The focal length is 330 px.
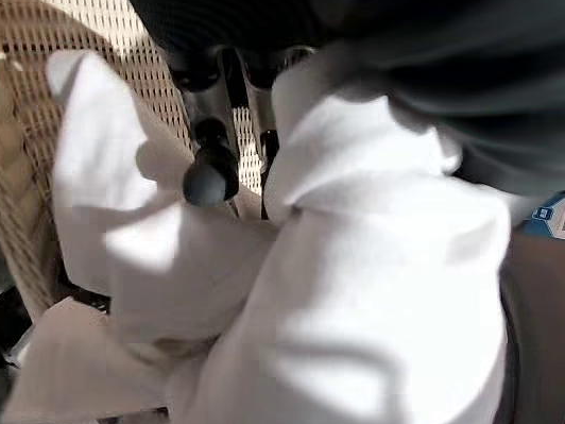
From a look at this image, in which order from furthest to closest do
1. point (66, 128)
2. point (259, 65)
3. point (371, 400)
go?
point (66, 128) > point (259, 65) > point (371, 400)

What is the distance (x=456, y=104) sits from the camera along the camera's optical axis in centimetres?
5.7

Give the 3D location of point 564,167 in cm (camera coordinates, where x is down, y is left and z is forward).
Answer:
(-0.8, -5.2, 6.2)

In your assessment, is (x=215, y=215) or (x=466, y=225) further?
(x=215, y=215)

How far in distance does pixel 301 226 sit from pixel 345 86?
0.095 feet

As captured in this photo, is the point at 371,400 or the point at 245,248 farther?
the point at 245,248

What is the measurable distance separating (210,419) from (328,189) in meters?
0.06

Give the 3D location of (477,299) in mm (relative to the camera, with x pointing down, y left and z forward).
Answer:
(19, -41, 69)

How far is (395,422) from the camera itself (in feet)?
0.21

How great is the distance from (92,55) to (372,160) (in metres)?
0.14

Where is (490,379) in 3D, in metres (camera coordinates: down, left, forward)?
(0.038, -0.047, 0.073)

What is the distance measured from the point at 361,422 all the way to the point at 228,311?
4.8 cm

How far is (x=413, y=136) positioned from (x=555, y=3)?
0.089 ft

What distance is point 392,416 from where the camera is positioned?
0.07 metres

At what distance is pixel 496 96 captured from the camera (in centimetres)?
5.3

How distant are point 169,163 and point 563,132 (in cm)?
12.5

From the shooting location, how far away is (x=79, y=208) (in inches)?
5.30

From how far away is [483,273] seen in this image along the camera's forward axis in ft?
0.22

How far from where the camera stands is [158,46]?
3.61 inches

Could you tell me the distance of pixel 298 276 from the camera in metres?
0.07

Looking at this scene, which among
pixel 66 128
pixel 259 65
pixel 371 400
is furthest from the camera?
pixel 66 128

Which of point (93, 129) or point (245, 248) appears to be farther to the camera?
point (93, 129)

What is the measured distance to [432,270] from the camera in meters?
0.07
